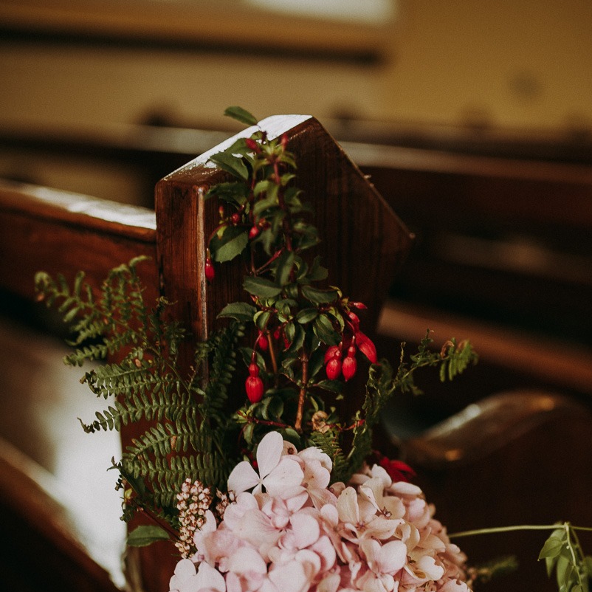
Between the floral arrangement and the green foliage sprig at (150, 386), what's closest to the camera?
floral arrangement

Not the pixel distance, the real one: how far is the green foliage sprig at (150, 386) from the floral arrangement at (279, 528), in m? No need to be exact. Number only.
0.14

